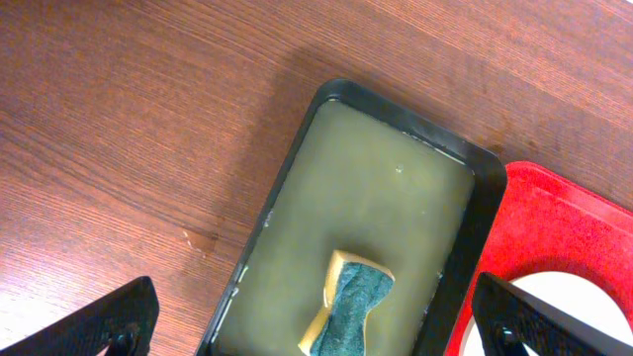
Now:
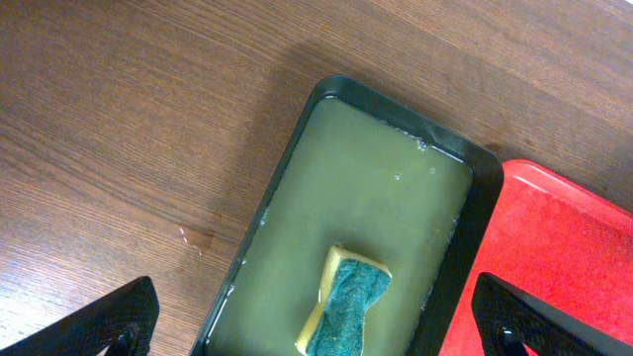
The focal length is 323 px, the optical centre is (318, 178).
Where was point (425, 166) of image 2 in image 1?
[428, 169]
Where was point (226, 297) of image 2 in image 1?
[230, 298]
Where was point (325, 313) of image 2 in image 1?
[331, 316]
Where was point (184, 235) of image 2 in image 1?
[188, 238]
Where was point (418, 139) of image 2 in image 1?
[421, 142]
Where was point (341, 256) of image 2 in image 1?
[344, 260]
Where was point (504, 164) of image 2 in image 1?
[507, 166]
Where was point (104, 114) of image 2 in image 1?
[108, 118]
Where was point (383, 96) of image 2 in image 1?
[385, 99]
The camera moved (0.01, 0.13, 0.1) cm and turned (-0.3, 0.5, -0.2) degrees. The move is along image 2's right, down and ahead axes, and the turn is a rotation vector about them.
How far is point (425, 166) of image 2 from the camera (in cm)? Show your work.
Match in image 1: (428, 169)
Lens distortion: small
Without the rotation = (428, 169) rotated by (0.3, -0.5, 0.2) degrees = (425, 168)
Disparity in y = 168 - 166 = 2 px, too small to triangulate
Estimated depth ≈ 31.6 cm
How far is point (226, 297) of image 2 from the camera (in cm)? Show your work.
Match in image 1: (230, 298)
Lens distortion: small
Without the rotation = (230, 298) rotated by (0.3, -0.5, 0.2) degrees = (227, 296)
Disparity in x = 227 - 226 = 1 px, too small to triangulate
Estimated depth ≈ 27.8 cm
